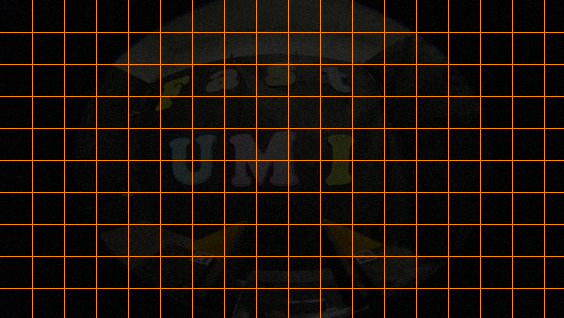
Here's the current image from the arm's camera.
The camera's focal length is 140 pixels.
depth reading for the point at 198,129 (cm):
70.8
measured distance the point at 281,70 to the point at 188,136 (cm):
74.5
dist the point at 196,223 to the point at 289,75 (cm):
119.1
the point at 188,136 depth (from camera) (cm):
70.1
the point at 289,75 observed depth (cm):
73.9
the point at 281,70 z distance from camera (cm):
73.7
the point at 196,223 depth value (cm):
68.6
